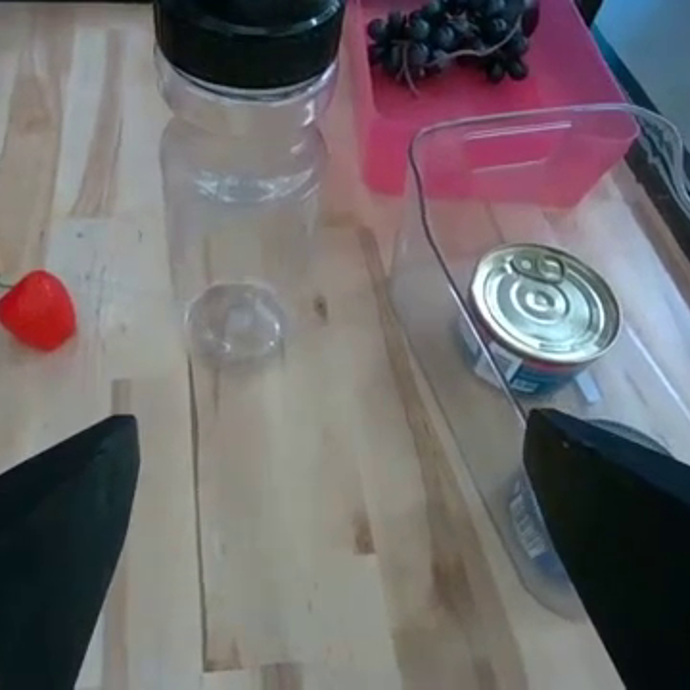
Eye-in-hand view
Input: Please give the horizontal and the vertical move that line up the jaws with the ribbed black cap seen at <246, 45>. Report lengths in m.
Output: left: 0.024 metres / up: 0.074 metres
Input: how far forward must the claw go to be level with the tin can seen at <545, 303>
Report lengths in m.
Output: 0.244 metres
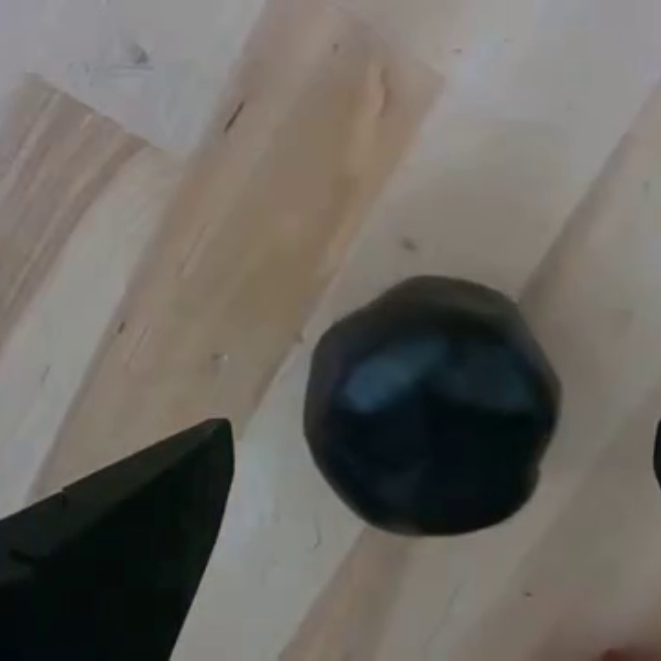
Input: Please give the horizontal and the vertical move that line up the jaws with the dark round fruit seen at <432, 404>. Report lengths in m.
Output: left: 0.003 metres / up: 0.004 metres
Input: how far forward must the claw go to be level with the dark round fruit seen at <432, 404>
Report lengths in m.
Output: 0.006 metres
